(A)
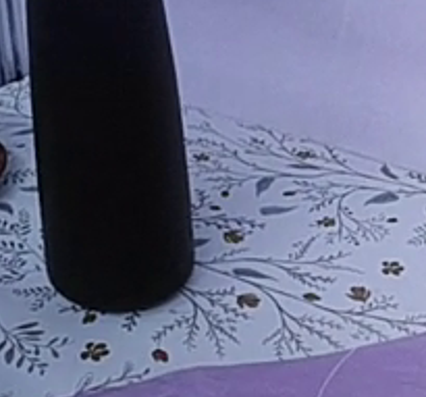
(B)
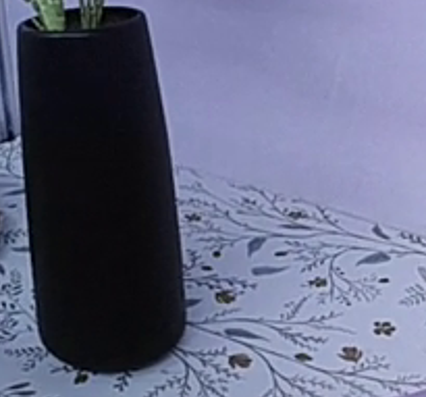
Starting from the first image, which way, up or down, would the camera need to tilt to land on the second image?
up

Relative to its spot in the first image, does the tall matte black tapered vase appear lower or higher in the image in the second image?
lower

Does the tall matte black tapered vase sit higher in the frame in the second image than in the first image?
no

